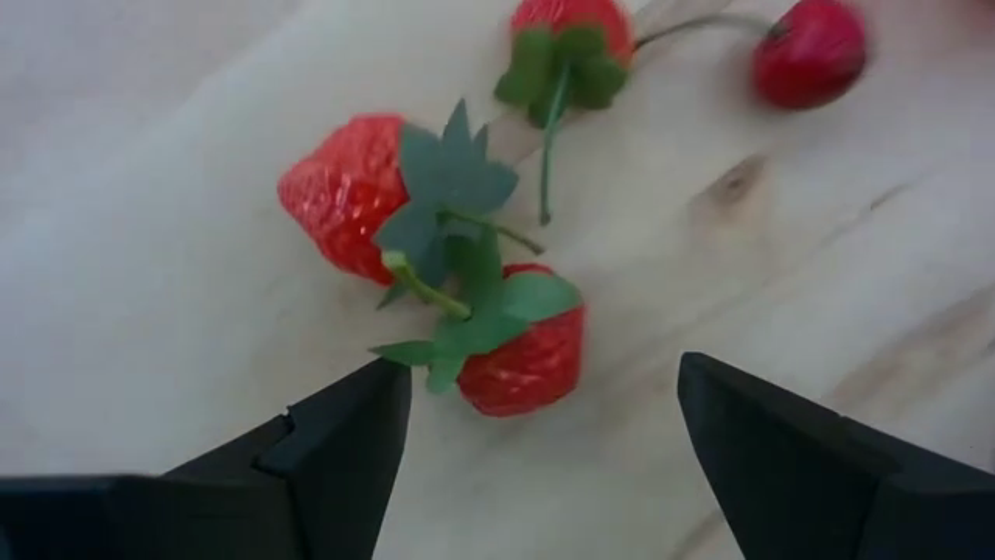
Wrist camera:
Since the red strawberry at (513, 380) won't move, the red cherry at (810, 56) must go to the left in the image to meet it.
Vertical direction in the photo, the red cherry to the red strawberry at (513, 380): down.
